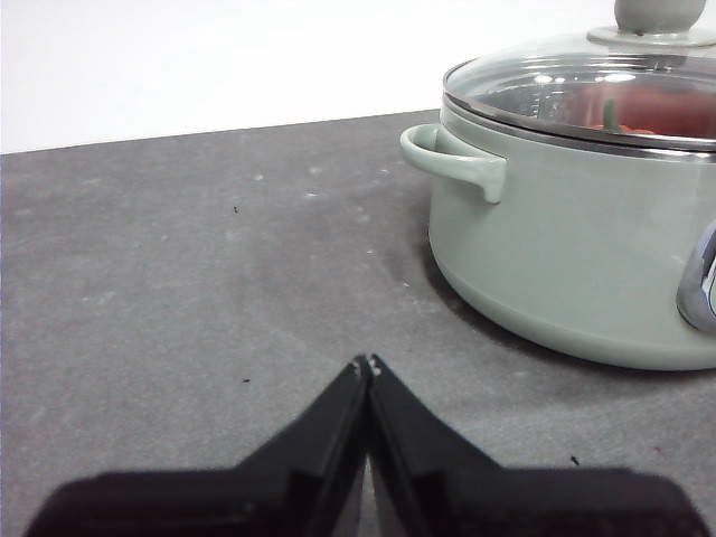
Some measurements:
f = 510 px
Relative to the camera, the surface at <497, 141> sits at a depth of 26 centimetres.
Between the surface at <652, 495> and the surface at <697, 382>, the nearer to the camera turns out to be the surface at <652, 495>.
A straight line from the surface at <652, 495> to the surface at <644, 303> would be 22 centimetres long.
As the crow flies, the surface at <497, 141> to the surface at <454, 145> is 3 centimetres.
